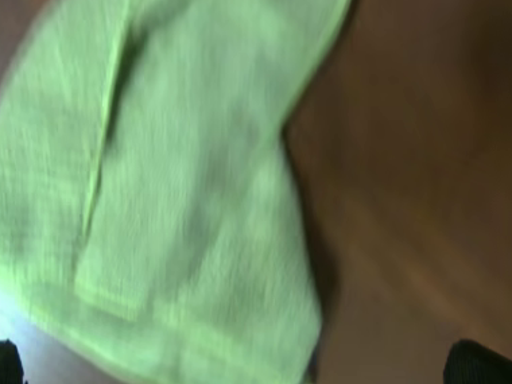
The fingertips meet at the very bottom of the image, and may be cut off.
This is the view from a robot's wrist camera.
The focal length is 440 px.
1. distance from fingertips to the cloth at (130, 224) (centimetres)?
12.9
